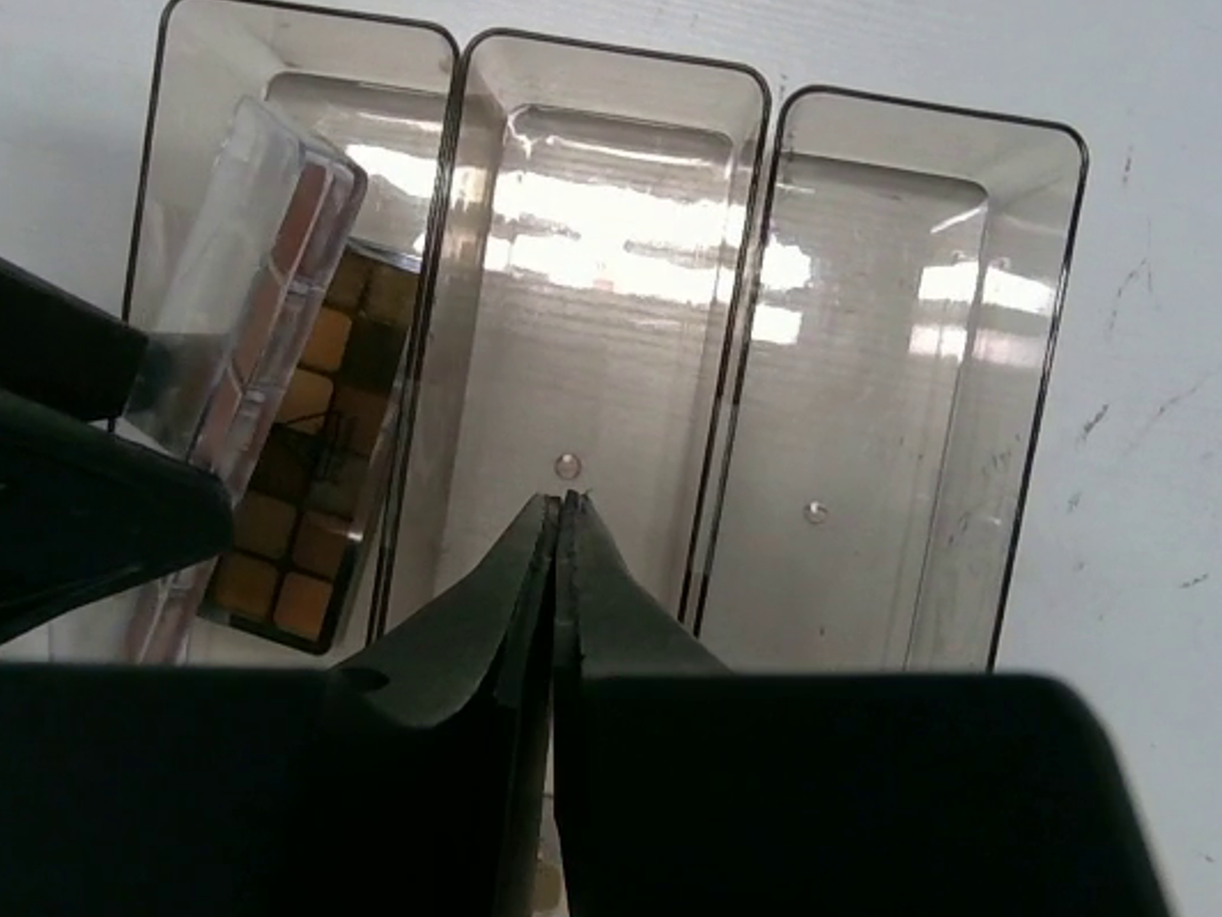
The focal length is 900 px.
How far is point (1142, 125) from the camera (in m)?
0.28
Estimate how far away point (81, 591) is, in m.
0.14
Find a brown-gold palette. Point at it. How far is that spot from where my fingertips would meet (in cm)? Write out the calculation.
Where the fingertips would meet: at (561, 518), depth ~ 14.9 cm
Brown-gold palette: at (285, 582), depth ~ 28.8 cm
Forward = object depth - fingertip depth = 28.8 - 14.9 = 13.9 cm
Right of the fingertips ~ -9.4 cm
Down from the fingertips ~ 3.6 cm
Distance = sqrt(forward**2 + right**2 + down**2) = sqrt(13.9**2 + (-9.4)**2 + 3.6**2) = 17.2 cm
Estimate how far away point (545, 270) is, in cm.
28.8
